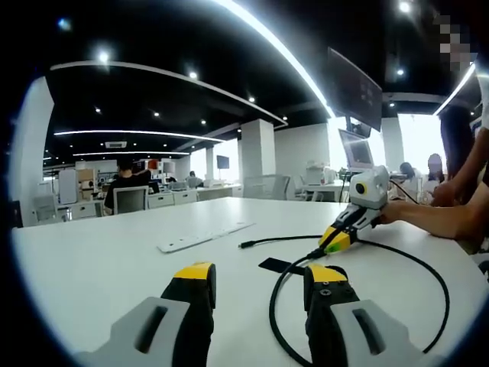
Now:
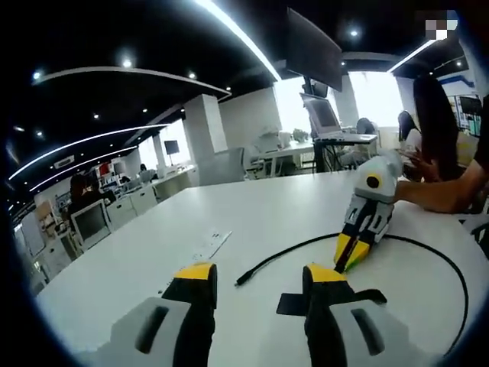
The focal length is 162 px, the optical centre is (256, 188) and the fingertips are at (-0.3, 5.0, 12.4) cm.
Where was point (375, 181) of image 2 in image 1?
[362, 188]
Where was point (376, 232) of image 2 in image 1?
[358, 228]
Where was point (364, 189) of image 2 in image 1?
[356, 197]
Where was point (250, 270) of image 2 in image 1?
[254, 241]
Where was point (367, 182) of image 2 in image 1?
[356, 188]
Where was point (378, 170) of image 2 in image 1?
[365, 179]
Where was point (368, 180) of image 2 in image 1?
[357, 186]
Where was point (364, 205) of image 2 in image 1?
[355, 210]
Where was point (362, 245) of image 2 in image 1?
[343, 234]
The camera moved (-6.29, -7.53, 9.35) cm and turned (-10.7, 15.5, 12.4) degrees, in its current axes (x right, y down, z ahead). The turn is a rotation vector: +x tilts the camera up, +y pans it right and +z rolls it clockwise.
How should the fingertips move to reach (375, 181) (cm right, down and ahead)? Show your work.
Match in image 1: (362, 188)
Lens distortion: too large to triangulate
Depth ~ 19.4 cm
Right of the camera ~ 17.8 cm
Down from the camera ~ -1.1 cm
Offset = (right, down, depth) - fingertips = (17.8, -1.1, 19.4) - (-0.3, 5.0, 12.4) = (18.1, -6.1, 7.0) cm
Between the fingers? no
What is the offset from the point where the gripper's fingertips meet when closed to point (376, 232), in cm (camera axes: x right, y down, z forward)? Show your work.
Match in image 1: (358, 228)
Lens distortion: too large to triangulate
Depth ~ 18.5 cm
Right of the camera ~ 17.7 cm
Down from the camera ~ 6.5 cm
Offset = (right, down, depth) - fingertips = (17.7, 6.5, 18.5) - (-0.3, 5.0, 12.4) = (18.0, 1.5, 6.1) cm
Between the fingers? no
